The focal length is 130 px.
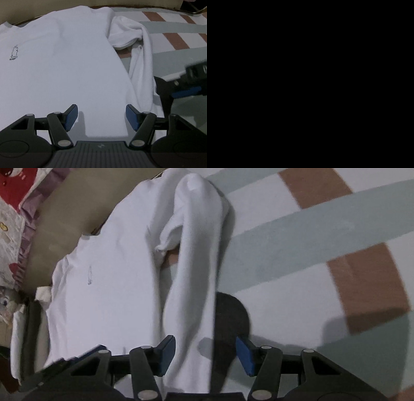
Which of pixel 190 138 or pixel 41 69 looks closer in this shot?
pixel 190 138

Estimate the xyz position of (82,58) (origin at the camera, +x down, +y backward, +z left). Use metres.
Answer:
(-0.043, -0.209, 0.035)

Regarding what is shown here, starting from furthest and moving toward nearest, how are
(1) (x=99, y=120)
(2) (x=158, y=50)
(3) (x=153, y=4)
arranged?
(3) (x=153, y=4) > (2) (x=158, y=50) > (1) (x=99, y=120)

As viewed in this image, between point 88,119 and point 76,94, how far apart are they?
42mm

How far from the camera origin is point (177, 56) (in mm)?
252

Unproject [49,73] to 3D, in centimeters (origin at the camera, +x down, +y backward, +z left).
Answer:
(-1.6, -19.0, 8.6)

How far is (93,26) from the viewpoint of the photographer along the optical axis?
23.3cm

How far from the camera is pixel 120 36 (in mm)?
238

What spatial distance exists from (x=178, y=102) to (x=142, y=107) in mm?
83

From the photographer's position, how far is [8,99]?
0.532ft

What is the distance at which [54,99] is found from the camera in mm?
175

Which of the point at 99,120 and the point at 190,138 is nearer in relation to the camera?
the point at 190,138

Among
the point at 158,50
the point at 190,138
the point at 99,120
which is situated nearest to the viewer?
the point at 190,138

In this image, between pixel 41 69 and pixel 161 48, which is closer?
pixel 41 69

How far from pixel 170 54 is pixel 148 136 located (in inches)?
9.50

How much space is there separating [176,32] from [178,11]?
0.647 ft

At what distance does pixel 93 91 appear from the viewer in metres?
0.19

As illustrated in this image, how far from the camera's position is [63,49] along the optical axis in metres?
0.21

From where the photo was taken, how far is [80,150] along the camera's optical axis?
57mm

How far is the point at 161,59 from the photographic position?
0.789 ft

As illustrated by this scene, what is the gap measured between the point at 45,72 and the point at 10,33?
0.632 ft

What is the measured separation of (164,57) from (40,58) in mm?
244

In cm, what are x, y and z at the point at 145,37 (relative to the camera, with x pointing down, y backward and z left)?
(-8.8, -22.2, -8.0)
